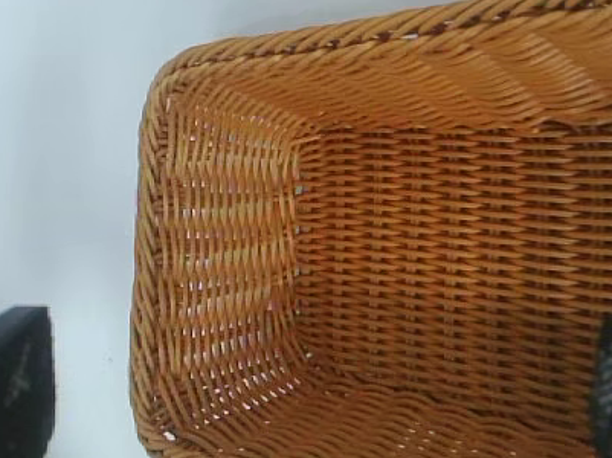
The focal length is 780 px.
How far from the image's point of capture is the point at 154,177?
34.3cm

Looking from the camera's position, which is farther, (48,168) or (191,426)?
(48,168)

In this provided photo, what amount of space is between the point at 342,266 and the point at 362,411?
68 millimetres

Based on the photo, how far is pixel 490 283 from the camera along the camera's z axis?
32.6 cm

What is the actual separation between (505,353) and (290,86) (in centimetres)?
14.1

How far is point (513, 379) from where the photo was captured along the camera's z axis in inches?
12.57

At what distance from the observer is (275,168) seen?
39.3cm

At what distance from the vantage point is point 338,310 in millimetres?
379

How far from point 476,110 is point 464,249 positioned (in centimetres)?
6.3

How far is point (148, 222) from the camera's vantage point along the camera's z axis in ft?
1.128

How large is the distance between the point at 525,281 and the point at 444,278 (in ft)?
0.122

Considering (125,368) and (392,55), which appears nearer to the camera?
(392,55)

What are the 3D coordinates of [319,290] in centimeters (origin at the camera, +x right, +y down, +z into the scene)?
(0.7, 3.0, 38.9)

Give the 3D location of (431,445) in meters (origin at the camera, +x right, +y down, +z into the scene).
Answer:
(0.049, 0.084, 0.314)

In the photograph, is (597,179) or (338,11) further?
(338,11)

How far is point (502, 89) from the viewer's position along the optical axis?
28.0 centimetres

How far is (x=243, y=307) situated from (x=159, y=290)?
49 mm

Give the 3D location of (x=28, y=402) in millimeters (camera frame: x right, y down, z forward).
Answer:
(-39, 24, 114)

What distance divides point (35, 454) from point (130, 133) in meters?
0.410

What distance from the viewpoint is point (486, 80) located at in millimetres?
275

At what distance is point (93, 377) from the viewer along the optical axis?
53.0 centimetres

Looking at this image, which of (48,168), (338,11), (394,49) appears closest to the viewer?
(394,49)

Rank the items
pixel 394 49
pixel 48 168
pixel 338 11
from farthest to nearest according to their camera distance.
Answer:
pixel 48 168 > pixel 338 11 > pixel 394 49
